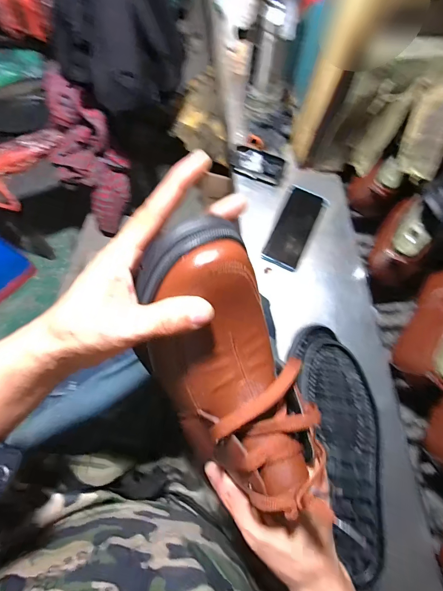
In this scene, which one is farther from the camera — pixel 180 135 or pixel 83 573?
pixel 180 135

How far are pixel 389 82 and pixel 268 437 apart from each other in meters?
0.490

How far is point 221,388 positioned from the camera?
0.262m

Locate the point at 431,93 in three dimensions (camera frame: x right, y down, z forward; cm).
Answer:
(29.6, -28.6, 45.6)

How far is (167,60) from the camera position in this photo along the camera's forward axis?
29.23 inches

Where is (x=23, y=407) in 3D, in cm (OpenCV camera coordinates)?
(-14.6, 8.1, 24.8)

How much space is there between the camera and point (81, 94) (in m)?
0.811

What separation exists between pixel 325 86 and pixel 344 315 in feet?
1.188

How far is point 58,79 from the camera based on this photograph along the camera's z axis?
0.822 m

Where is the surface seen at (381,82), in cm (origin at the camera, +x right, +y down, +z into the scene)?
(22.4, -29.8, 45.0)

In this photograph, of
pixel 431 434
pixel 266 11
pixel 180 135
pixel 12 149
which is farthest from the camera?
pixel 180 135

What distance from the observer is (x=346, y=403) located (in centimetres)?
50.5

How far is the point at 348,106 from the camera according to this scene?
19.18 inches

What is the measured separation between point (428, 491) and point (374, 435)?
278 mm

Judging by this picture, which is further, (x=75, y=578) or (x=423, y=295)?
(x=423, y=295)

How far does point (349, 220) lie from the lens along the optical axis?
0.638 metres

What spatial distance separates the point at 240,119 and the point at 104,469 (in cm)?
64.9

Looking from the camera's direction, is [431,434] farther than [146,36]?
No

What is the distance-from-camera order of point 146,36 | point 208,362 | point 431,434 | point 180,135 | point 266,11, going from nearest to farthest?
point 208,362
point 266,11
point 431,434
point 146,36
point 180,135

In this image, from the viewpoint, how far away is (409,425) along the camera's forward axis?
57.3 cm

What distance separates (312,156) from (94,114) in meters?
0.584

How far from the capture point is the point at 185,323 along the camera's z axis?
0.707 feet

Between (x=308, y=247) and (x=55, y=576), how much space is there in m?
0.539
